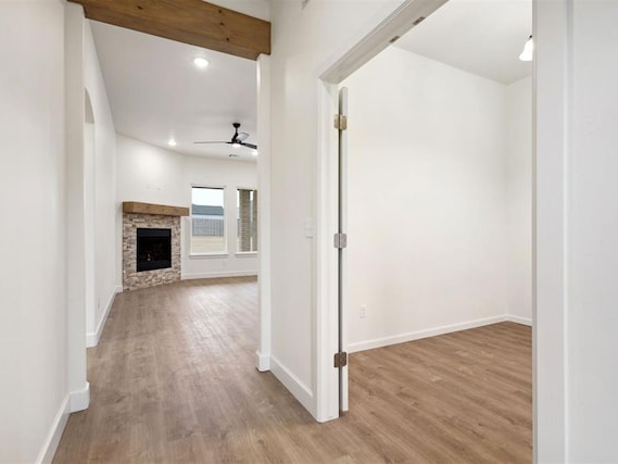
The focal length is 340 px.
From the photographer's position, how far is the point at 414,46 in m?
3.36

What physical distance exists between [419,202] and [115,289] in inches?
216

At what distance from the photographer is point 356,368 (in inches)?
109

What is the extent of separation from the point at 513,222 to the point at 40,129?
4.53 m

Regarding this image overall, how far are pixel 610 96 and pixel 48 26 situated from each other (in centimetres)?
236

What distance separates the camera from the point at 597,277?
78cm

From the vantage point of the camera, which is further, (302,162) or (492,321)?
(492,321)

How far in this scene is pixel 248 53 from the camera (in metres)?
2.79

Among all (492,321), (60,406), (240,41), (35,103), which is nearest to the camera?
(35,103)

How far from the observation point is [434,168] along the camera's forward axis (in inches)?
143

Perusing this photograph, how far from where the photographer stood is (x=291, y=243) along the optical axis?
242 cm

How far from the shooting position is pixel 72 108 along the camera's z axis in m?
2.17

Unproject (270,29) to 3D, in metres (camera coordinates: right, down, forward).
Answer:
(-0.31, -1.64, 2.78)

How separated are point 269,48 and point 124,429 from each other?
9.29 feet

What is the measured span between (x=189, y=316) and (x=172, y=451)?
299cm

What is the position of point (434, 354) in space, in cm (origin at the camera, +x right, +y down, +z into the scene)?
(116, 112, 306)

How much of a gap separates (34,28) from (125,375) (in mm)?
2333

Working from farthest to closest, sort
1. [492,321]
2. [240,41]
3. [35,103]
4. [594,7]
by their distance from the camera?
[492,321] → [240,41] → [35,103] → [594,7]

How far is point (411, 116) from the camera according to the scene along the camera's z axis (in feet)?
11.5

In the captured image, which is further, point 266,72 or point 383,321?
point 383,321

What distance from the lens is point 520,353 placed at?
303cm

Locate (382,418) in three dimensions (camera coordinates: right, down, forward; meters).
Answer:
(0.44, 1.11, 2.00)

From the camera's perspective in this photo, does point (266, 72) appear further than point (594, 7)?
Yes
